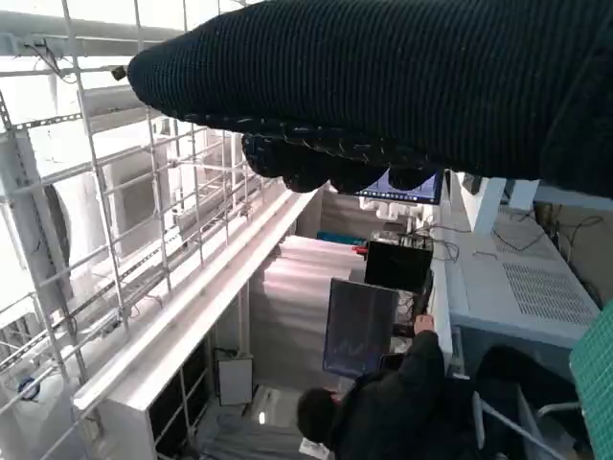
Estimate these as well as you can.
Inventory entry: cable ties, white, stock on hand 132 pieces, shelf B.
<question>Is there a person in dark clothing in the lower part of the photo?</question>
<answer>Yes, there is.</answer>
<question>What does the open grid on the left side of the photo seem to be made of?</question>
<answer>It seems to be made of metal wire or bars.</answer>
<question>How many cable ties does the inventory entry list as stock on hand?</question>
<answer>The entry lists 132 pieces on hand.</answer>
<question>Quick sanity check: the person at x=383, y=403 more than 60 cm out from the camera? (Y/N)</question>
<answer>Y.</answer>
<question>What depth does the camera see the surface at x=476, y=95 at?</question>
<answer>5.6 cm.</answer>
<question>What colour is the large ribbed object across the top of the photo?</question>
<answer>It is black, or a very dark shade.</answer>
